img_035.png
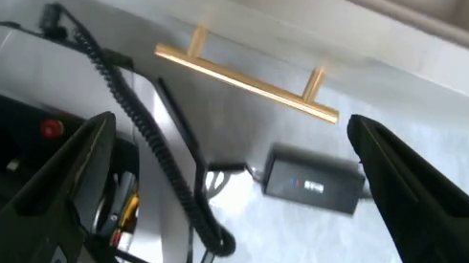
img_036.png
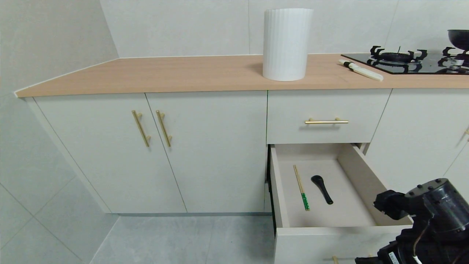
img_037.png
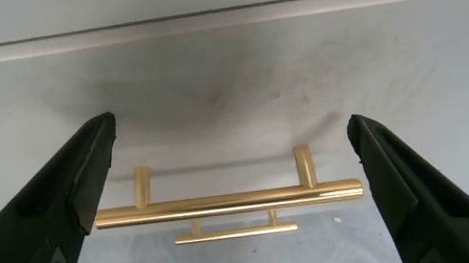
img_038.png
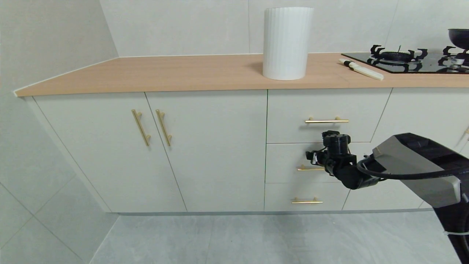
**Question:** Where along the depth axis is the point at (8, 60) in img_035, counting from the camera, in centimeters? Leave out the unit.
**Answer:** 44.9

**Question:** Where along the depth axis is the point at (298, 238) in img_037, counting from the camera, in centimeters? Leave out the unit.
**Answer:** 60.8

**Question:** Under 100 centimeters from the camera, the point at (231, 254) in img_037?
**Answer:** yes

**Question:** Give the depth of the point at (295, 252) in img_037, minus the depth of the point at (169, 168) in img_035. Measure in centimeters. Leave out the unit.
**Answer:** 13.1

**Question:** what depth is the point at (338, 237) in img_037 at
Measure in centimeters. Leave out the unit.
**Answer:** 60.6

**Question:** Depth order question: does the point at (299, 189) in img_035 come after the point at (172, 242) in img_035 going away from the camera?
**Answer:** yes

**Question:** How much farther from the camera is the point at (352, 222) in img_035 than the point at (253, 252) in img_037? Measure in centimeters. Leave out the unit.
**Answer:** 18.8

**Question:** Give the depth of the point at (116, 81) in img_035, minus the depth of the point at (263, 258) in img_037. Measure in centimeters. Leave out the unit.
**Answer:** -15.6

